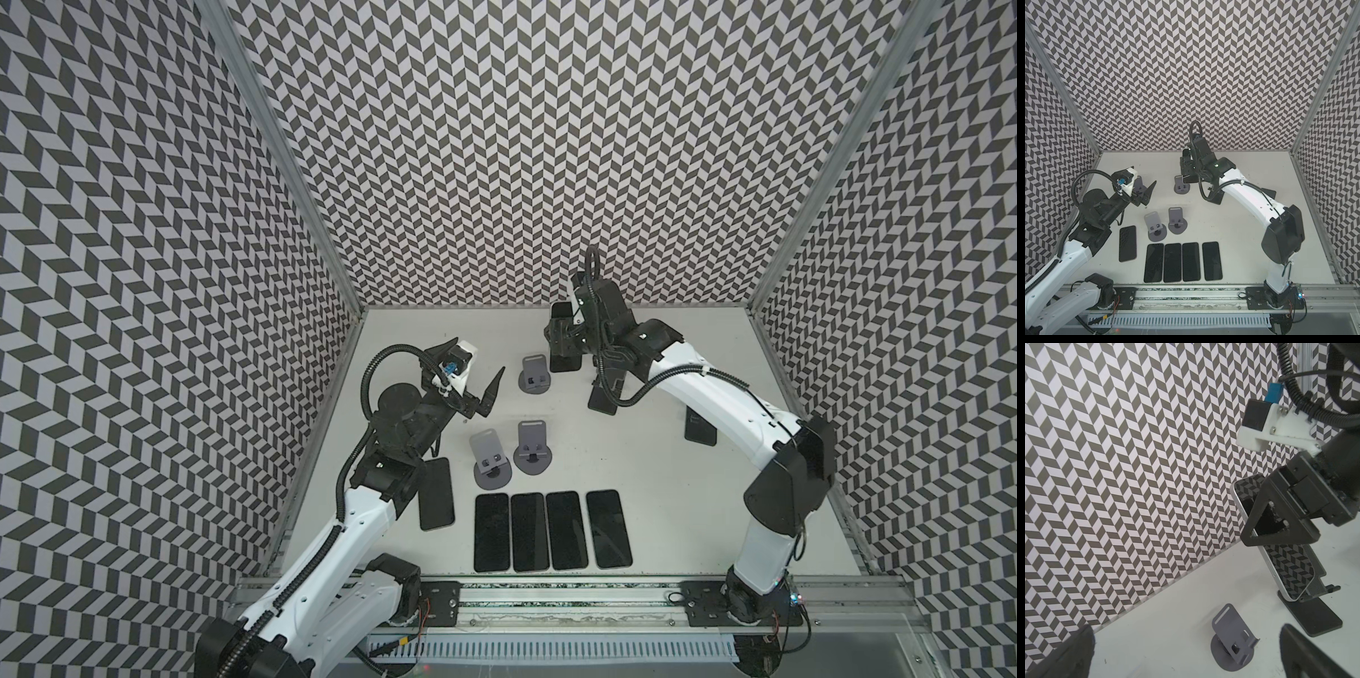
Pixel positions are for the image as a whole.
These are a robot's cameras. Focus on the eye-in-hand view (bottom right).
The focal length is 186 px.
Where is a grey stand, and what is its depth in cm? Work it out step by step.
Position in the image: (1232, 639)
Edges: (1212, 618), (1247, 664)
Span in pixels = sqrt((1247 - 1212)^2 + (664 - 618)^2) = 58 px
True span ≈ 10.6 cm
Depth = focal length * true span / span in pixels = 186 * 10.6 / 58 = 34.0 cm
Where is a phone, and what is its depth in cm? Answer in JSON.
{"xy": [1289, 566], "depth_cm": 22.4}
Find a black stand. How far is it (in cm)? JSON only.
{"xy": [1312, 618], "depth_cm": 37.1}
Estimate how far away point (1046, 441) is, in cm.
38.2
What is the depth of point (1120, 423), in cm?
43.4
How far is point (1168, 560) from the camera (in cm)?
60.2
